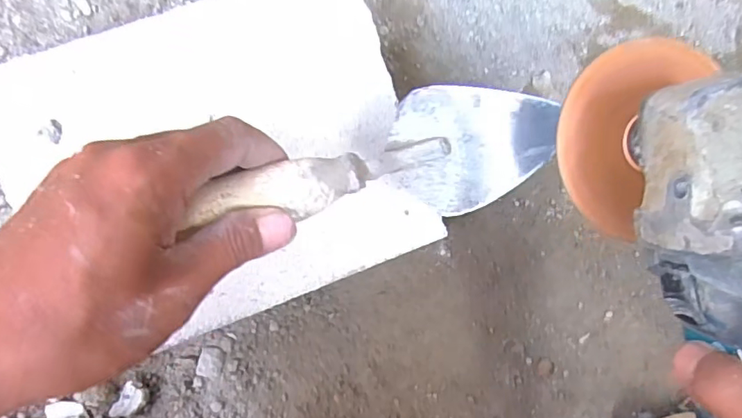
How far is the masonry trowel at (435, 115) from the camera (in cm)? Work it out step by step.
Edges: (214, 179), (546, 163)
True size ~ 17.4 cm
Size in pixels = sqrt((546 - 214)**2 + (179 - 163)**2) = 332 px
Focal length ~ 530 px
Depth = focal length * true size / size in pixels = 530 * 17.4 / 332 = 27.8 cm
